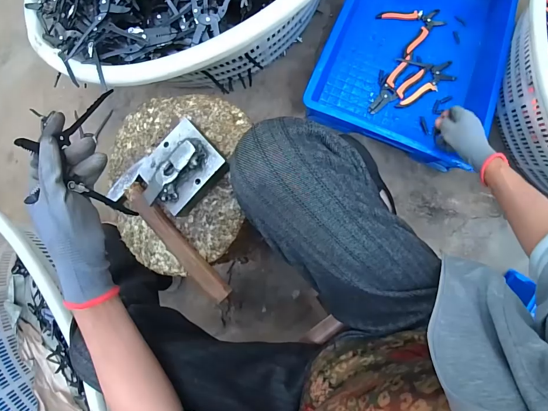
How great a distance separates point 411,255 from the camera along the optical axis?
14.21 inches

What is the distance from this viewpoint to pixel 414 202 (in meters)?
0.738

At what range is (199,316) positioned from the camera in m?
0.807

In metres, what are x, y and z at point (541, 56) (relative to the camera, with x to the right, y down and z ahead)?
(0.397, -0.226, 0.400)

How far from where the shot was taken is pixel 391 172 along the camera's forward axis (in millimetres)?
742

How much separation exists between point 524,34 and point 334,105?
0.428 meters

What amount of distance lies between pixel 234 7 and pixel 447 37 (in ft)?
1.683

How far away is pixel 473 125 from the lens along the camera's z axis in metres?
0.493

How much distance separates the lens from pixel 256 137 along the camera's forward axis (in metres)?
0.312

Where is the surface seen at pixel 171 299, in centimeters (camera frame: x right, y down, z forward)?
(-24.5, 21.9, 80.2)

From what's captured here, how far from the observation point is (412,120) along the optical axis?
0.728m

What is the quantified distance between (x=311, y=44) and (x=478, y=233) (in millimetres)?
581

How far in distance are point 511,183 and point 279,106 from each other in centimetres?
49.4

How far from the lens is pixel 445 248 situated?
0.736 meters

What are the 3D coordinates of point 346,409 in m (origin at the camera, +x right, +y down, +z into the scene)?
(0.055, 0.178, 0.272)

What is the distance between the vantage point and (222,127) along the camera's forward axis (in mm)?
459
